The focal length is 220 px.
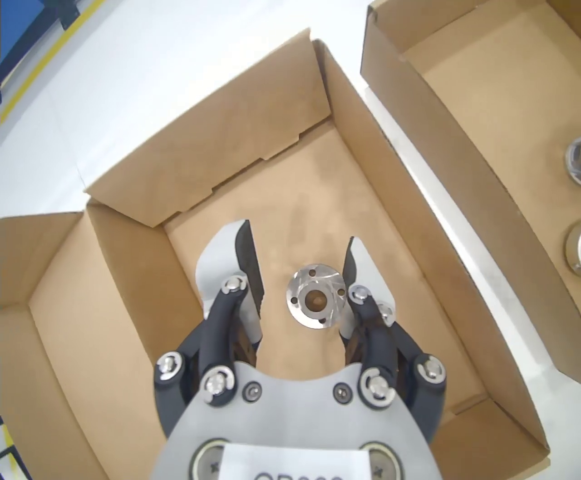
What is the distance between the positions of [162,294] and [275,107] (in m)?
0.17

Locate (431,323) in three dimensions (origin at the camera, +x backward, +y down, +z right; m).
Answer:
(-0.175, 0.069, 0.118)

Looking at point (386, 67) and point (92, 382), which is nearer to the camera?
point (386, 67)

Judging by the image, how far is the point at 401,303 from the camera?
0.18 meters

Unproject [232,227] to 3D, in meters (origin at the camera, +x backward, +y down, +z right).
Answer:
(-0.106, -0.006, -0.028)

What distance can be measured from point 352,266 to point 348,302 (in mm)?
22

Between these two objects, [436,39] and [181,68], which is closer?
[436,39]

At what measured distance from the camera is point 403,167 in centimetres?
12.9

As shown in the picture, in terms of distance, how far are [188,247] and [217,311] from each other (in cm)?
15.6

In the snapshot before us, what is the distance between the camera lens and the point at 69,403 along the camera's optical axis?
0.22m

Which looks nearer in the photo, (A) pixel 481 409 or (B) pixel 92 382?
(A) pixel 481 409

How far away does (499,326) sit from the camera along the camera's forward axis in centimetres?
17.2

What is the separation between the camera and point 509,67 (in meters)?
0.16

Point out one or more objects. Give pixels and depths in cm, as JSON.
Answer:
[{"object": "flanged hub", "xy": [314, 300], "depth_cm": 19.4}]

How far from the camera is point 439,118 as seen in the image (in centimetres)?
13.8

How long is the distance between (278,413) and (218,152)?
16.9 cm

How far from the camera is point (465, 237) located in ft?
0.58

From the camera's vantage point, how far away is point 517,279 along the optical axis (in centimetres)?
15.6
